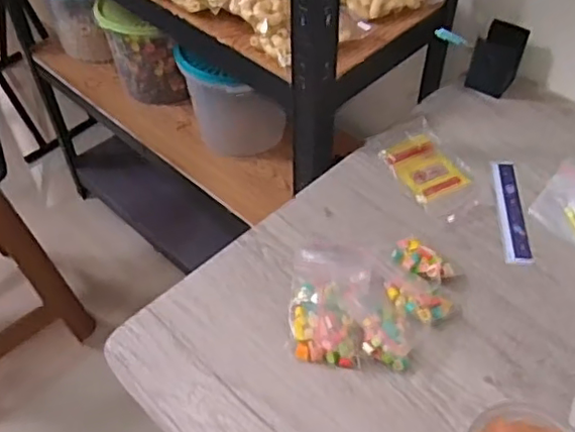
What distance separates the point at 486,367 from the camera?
0.60 m

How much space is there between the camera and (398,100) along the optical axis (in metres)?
1.18

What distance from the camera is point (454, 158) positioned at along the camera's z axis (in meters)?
0.79

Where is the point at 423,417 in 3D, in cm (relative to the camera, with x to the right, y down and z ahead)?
(12.6, 18.7, 56.4)

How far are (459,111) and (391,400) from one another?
1.418 feet

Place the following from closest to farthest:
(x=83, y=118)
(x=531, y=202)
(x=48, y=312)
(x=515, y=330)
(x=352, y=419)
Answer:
(x=352, y=419) < (x=515, y=330) < (x=531, y=202) < (x=48, y=312) < (x=83, y=118)

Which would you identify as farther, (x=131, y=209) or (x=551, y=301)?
(x=131, y=209)

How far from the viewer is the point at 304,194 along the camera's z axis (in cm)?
75.8

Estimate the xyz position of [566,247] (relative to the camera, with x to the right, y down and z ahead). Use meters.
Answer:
(0.317, 0.036, 0.691)

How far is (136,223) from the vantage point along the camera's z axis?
5.539 feet

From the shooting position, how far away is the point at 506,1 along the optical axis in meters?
0.86

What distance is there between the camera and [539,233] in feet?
2.31

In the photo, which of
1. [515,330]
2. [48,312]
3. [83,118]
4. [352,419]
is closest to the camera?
[352,419]

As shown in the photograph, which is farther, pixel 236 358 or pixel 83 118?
pixel 83 118

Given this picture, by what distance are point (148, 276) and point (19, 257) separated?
0.47m

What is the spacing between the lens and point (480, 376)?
0.59 m

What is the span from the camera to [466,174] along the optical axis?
770 mm

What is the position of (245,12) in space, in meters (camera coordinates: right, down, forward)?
(-0.053, -0.256, 0.765)

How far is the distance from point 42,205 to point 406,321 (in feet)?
6.67

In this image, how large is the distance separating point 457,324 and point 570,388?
0.391ft

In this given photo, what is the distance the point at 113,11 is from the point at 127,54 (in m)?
0.09

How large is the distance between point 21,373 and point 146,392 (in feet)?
3.35

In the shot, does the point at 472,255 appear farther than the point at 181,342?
Yes
